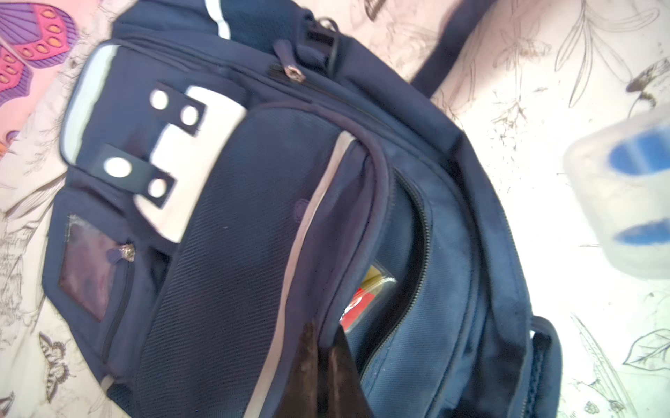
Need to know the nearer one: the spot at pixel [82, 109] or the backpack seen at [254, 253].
The backpack seen at [254, 253]

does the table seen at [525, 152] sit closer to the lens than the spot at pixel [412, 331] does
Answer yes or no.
No

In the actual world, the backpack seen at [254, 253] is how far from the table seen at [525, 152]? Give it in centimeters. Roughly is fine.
22 cm

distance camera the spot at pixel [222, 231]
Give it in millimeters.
159 mm

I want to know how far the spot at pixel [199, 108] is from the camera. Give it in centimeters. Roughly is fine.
18 cm

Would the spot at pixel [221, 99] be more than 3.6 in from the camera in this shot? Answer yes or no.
Yes

